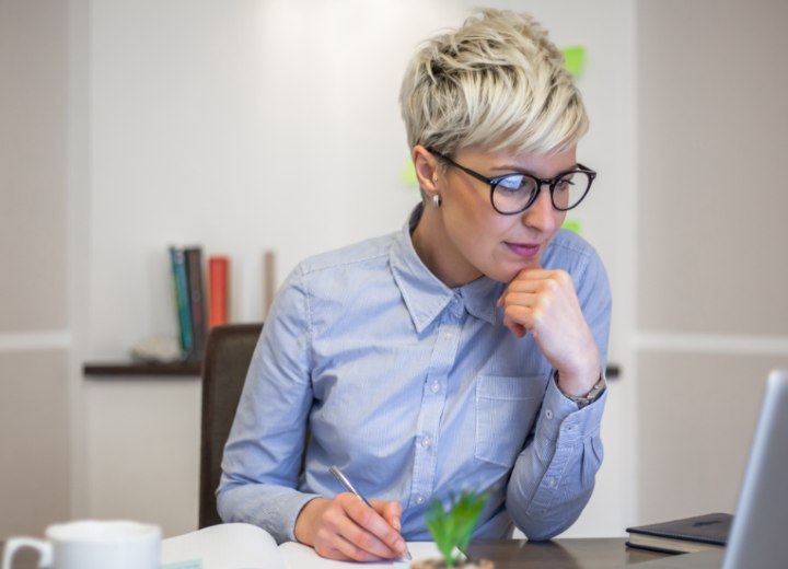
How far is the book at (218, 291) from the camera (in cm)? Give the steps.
Endpoints: (219, 254), (217, 326)
Physical size ≈ 22.8 cm
Size in the image = √((219 − 217)² + (326 − 254)²) = 72 px
Focal length ≈ 990 px
Distance = focal length × physical size ÷ size in the image = 990 × 22.8 ÷ 72 = 313.5 cm
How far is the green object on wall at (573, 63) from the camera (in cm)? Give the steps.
Endpoints: (573, 45), (574, 77)
Physical size ≈ 10.3 cm
Size in the image = √((574 − 573)² + (77 − 45)²) = 32 px
Distance = focal length × physical size ÷ size in the image = 990 × 10.3 ÷ 32 = 318.7 cm
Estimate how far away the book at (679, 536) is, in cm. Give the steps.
Endpoints: (625, 543), (730, 528)
Physical size ≈ 13.0 cm
Size in the image = √((730 − 625)² + (543 − 528)²) = 106 px
Distance = focal length × physical size ÷ size in the image = 990 × 13.0 ÷ 106 = 121.4 cm
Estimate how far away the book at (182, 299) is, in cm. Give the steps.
Endpoints: (175, 247), (188, 351)
Physical size ≈ 33.4 cm
Size in the image = √((188 − 175)² + (351 − 247)²) = 105 px
Distance = focal length × physical size ÷ size in the image = 990 × 33.4 ÷ 105 = 314.9 cm
